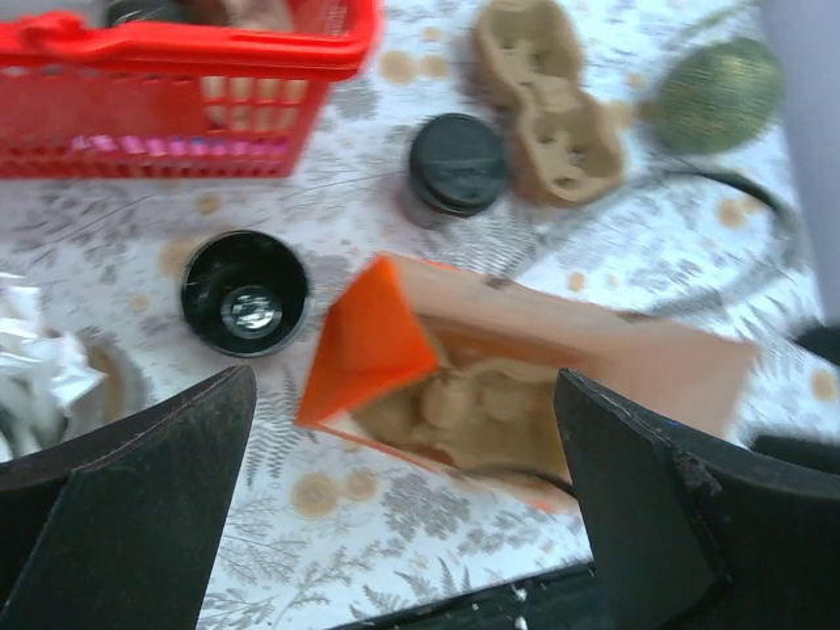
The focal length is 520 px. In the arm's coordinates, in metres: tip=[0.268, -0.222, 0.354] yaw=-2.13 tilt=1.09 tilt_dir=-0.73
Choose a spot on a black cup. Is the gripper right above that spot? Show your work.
Black cup: pixel (246, 282)
Spot straight below the gripper: (300, 405)
Offset right in the picture ≈ -0.051 m
Offset up in the picture ≈ 0.102 m
Picture right, in the arm's axes = (cos(yaw), sin(yaw)) = (cos(-2.13), sin(-2.13)) = (-0.531, -0.848)
Picture up, in the arm's axes = (-sin(yaw), cos(yaw)) = (0.848, -0.531)
Move = offset right · picture right + offset up · picture up = -0.051 · (-0.531, -0.848) + 0.102 · (0.848, -0.531) = (0.114, -0.011) m
Goal = tip + move = (0.268, -0.222) + (0.114, -0.011) = (0.382, -0.233) m
Distance to move = √(0.114² + (-0.011)²) = 0.115 m
Lined up (within 0.02 m)? 0.115 ≥ 0.02, so no
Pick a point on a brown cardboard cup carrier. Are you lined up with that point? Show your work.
Brown cardboard cup carrier: pixel (453, 357)
Spot straight below the gripper: (300, 405)
Offset right in the picture ≈ 0.101 m
Offset up in the picture ≈ 0.034 m
Picture right, in the arm's axes = (cos(yaw), sin(yaw)) = (cos(-2.13), sin(-2.13)) = (-0.531, -0.848)
Picture up, in the arm's axes = (-sin(yaw), cos(yaw)) = (0.848, -0.531)
Move = offset right · picture right + offset up · picture up = 0.101 · (-0.531, -0.848) + 0.034 · (0.848, -0.531) = (-0.025, -0.104) m
Goal = tip + move = (0.268, -0.222) + (-0.025, -0.104) = (0.243, -0.326) m
Distance to move = √((-0.025)² + (-0.104)²) = 0.107 m
Lined up (within 0.02 m)? 0.107 ≥ 0.02, so no
